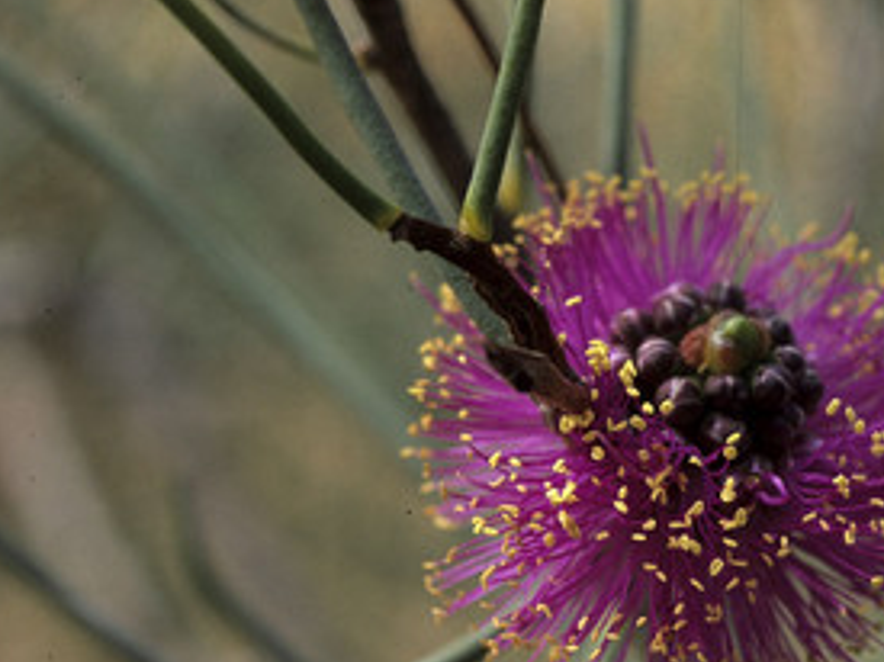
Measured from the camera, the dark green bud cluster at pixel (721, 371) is 19 cm away.
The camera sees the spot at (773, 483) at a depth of 19 cm.
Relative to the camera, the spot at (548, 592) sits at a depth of 19 cm.
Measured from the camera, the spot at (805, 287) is 21 cm away.
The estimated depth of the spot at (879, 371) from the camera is 20 cm.
